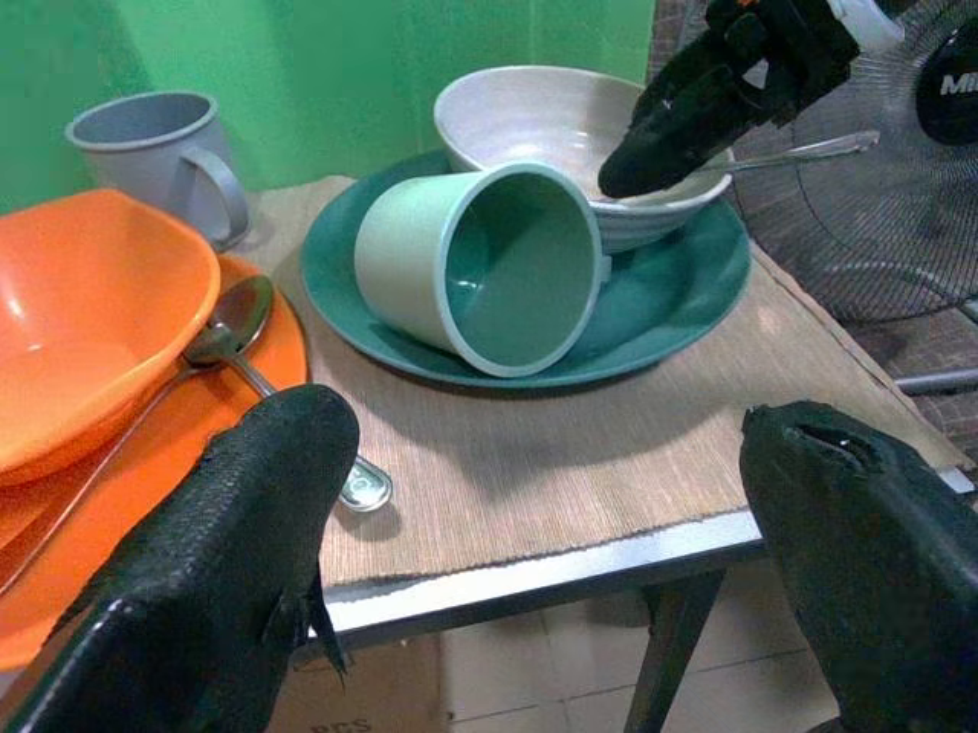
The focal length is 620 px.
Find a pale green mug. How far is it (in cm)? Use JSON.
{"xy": [483, 263], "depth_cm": 29.1}
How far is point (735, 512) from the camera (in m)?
0.231
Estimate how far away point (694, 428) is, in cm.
26.0
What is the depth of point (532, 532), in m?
0.226
